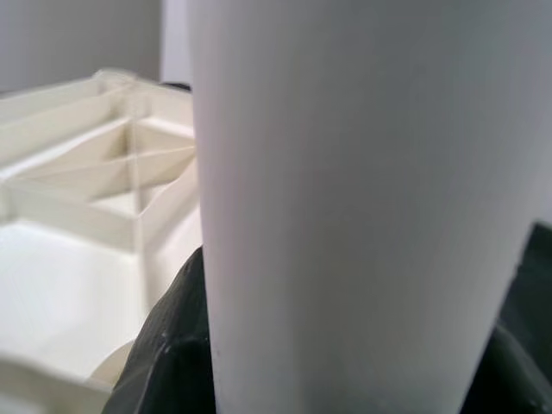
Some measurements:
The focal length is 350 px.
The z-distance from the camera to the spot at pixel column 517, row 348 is 61 millimetres.
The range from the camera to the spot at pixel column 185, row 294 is 66 millimetres.
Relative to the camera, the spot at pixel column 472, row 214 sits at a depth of 51 millimetres.
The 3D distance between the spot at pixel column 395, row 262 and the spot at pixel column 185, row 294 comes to 39 millimetres.
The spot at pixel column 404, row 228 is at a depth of 51 millimetres.
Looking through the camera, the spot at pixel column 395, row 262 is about 53 millimetres away.
